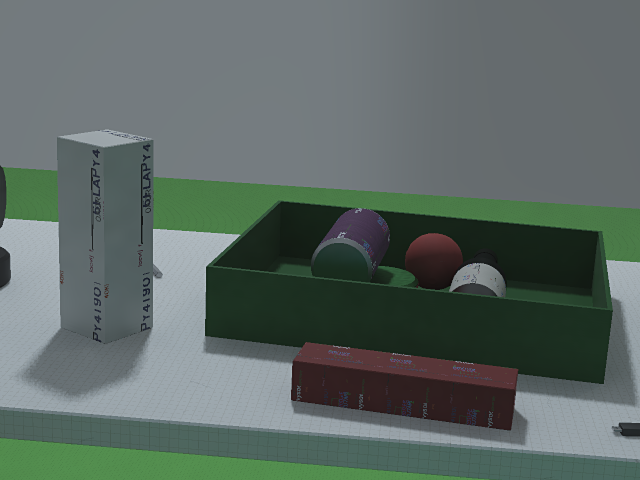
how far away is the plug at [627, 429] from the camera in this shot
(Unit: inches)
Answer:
37.4 in.
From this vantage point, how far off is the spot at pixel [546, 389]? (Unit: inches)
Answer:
I'd say 41.1 in.
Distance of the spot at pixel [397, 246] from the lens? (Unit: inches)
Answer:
Roughly 54.3 in from the viewpoint.
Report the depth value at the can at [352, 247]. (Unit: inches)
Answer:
Roughly 44.9 in.
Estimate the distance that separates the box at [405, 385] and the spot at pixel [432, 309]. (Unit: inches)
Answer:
Approximately 5.3 in.
